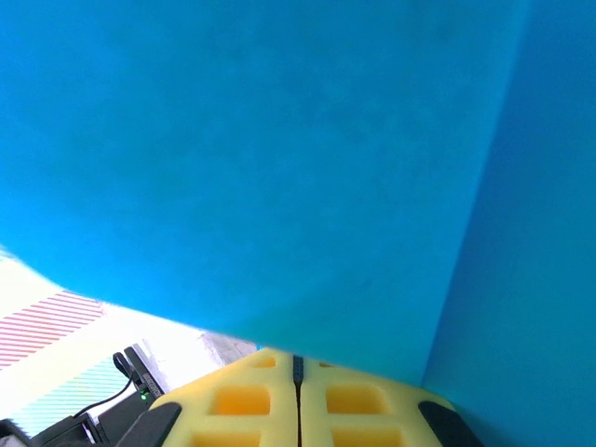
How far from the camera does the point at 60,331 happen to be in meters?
0.649

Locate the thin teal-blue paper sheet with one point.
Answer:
(279, 168)

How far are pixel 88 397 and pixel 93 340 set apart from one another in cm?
12.1

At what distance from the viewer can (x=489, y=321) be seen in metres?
0.052

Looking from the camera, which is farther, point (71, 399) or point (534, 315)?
point (71, 399)

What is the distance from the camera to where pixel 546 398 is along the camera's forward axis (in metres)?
0.050

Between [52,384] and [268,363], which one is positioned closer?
[268,363]

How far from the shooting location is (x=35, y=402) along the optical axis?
648 millimetres

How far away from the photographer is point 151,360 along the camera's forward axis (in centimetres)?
42.8

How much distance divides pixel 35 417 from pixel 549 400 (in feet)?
2.778

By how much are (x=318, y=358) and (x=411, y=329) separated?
2.0 cm

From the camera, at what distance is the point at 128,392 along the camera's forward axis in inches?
18.00

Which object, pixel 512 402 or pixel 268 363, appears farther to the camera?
pixel 268 363

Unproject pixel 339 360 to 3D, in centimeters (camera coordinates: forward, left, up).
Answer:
(7.2, -0.9, -2.7)

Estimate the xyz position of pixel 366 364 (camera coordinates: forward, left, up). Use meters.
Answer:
(0.070, -0.014, -0.027)

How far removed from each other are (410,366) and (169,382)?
391 mm

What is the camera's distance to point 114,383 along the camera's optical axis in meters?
0.741

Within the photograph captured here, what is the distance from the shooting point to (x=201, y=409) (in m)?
0.062
